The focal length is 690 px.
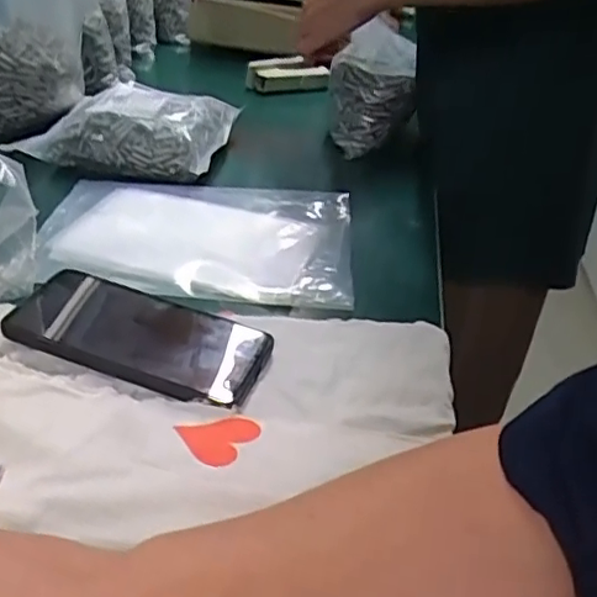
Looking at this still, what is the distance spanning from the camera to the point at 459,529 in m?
0.276

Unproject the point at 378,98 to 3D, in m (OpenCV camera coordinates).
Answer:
(0.089, -0.224, 0.772)

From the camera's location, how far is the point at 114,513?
1.118 feet

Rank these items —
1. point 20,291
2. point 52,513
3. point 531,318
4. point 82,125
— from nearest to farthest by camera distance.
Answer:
1. point 52,513
2. point 20,291
3. point 82,125
4. point 531,318

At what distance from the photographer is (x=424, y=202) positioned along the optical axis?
2.407 feet

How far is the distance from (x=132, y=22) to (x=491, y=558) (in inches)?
37.78

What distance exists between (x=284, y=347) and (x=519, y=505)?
0.221m

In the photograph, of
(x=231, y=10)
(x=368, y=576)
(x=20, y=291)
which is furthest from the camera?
(x=231, y=10)

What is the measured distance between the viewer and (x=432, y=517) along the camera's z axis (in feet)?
0.918

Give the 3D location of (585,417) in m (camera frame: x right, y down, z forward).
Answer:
(0.123, 0.051, 0.297)

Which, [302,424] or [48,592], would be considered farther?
[302,424]

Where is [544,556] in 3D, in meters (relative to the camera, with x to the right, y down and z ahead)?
(0.099, 0.104, 0.279)

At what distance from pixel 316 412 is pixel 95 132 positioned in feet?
1.310

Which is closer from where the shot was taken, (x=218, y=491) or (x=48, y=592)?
(x=48, y=592)

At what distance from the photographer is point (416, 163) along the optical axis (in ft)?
2.656

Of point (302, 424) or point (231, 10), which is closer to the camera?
point (302, 424)

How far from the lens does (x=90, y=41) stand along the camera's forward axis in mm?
836

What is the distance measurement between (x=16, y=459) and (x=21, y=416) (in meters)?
0.032

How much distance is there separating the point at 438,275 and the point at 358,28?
0.909 feet

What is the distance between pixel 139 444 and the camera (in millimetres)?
380

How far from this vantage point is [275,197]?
2.134ft

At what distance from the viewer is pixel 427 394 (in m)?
0.440

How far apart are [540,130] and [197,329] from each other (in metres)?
0.475
